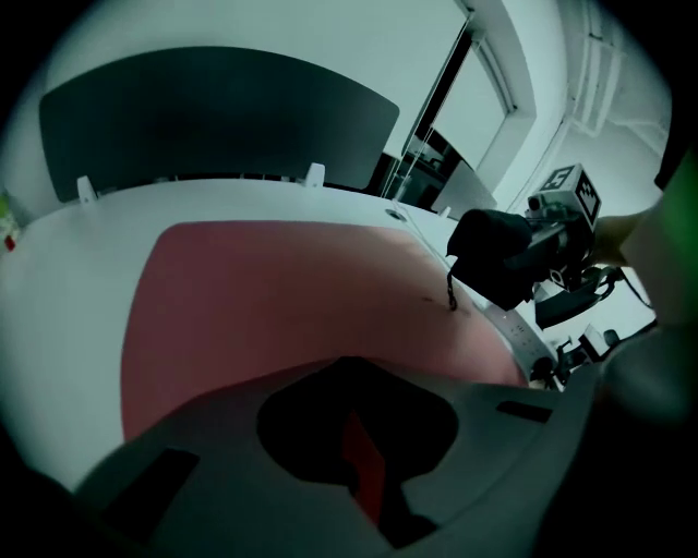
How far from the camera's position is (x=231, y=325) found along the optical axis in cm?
10.0

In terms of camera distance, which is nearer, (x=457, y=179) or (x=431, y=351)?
(x=431, y=351)

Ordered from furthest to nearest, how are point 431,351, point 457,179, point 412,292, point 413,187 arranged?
point 413,187 > point 457,179 > point 412,292 > point 431,351

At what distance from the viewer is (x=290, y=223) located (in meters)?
0.203

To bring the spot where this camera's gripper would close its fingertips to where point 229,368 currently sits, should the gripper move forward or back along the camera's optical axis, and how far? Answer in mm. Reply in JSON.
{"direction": "back", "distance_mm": 28}

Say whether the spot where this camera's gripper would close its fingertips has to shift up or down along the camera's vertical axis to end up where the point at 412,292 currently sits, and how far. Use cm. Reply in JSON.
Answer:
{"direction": "up", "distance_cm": 3.6}

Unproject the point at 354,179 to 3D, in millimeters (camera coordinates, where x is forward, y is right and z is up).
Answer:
(386, 12, 256)

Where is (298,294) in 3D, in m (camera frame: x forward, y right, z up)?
(0.139, -0.045, -0.014)

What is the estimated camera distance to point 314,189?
0.312 metres

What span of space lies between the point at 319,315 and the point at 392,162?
738 millimetres

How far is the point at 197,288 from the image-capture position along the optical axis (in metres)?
0.105

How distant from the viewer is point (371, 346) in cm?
13.0

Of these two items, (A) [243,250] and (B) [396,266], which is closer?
(A) [243,250]

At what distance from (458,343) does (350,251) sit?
17.4 centimetres

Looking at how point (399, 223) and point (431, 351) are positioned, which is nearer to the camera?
point (431, 351)

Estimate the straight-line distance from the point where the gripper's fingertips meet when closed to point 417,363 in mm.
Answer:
60

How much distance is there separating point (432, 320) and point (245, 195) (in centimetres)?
31.6

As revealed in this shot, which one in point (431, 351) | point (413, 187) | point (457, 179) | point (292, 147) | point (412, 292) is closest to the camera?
point (431, 351)

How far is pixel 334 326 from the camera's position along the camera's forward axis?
0.429 feet

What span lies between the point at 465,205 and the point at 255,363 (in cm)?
98.9

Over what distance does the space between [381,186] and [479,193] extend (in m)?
0.543

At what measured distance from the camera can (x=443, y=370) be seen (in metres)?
0.135

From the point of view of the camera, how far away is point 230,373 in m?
0.081

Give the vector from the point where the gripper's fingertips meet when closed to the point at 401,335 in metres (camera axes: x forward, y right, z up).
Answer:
(0.038, 0.041, 0.000)

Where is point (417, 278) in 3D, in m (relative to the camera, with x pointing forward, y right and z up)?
(0.222, 0.094, 0.000)

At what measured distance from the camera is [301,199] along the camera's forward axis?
26.2 cm

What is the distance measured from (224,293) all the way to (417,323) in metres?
0.183
